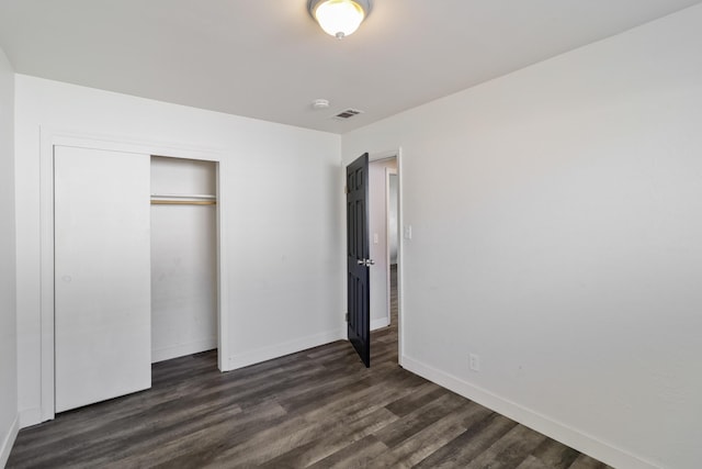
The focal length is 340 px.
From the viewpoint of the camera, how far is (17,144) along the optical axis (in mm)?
2361

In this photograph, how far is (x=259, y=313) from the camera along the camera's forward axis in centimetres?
350

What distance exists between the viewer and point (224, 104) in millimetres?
3027

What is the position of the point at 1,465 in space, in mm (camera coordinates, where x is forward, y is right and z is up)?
(1937, -1994, -1315)

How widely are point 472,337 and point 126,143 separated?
3216 millimetres

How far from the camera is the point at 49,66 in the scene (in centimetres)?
227

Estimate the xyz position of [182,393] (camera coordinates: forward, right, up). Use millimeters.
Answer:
(2844, -1411, -1333)

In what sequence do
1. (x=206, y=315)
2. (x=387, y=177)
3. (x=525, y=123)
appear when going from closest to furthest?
(x=525, y=123) < (x=206, y=315) < (x=387, y=177)

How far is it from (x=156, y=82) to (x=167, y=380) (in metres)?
2.52

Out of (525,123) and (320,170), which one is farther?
(320,170)

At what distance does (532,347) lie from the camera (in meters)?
2.35

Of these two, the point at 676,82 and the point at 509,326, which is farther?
the point at 509,326

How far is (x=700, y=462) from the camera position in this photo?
5.55 ft

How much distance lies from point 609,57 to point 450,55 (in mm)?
893

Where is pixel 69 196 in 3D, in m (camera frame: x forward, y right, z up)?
(2.56, -2.12, 0.29)

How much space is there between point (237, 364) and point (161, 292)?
1111 mm

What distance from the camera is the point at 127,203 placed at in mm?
2787

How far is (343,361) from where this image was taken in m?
3.46

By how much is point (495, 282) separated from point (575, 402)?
87 centimetres

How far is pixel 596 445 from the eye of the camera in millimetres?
2031

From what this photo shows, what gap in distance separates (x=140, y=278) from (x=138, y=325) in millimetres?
396

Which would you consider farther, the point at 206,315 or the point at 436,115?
the point at 206,315

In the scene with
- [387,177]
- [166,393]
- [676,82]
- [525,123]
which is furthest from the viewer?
[387,177]
